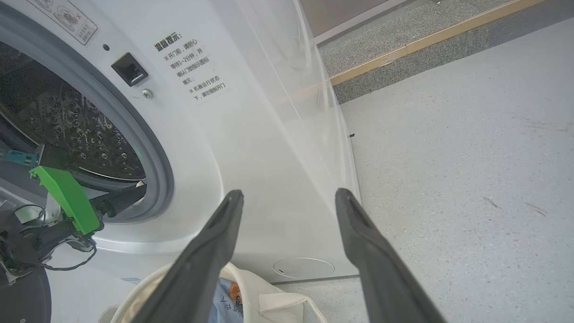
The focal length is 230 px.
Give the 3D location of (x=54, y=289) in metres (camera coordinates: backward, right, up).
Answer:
(-0.968, -1.022, -0.563)

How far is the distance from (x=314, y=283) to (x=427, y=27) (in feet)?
2.740

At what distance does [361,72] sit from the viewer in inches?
30.63

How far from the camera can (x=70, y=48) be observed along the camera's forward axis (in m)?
0.181

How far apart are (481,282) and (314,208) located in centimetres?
33.1

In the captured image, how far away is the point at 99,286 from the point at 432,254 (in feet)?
3.651

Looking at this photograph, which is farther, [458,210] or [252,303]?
[458,210]

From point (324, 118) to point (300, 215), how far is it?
0.165 metres

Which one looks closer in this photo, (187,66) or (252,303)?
(187,66)

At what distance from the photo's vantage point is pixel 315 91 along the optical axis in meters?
0.366

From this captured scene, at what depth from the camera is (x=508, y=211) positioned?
0.415 m

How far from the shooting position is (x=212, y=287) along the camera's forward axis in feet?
0.235

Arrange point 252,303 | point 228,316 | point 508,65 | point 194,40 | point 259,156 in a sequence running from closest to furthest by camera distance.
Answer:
point 194,40
point 259,156
point 252,303
point 228,316
point 508,65

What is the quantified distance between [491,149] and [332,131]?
0.393 meters

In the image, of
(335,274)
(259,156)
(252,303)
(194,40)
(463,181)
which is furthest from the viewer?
(463,181)

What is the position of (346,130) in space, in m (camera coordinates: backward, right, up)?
(-0.692, 0.178, 0.092)

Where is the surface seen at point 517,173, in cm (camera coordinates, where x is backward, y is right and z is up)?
(-45.1, 46.9, -2.4)

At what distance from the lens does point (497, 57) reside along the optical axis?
675 millimetres

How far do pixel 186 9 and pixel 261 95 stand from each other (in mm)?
71

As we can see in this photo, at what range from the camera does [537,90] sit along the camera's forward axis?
0.549 m

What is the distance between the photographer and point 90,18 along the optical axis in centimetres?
16.3

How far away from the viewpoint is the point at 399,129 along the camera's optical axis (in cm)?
65.6

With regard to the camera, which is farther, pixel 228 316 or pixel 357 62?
pixel 357 62
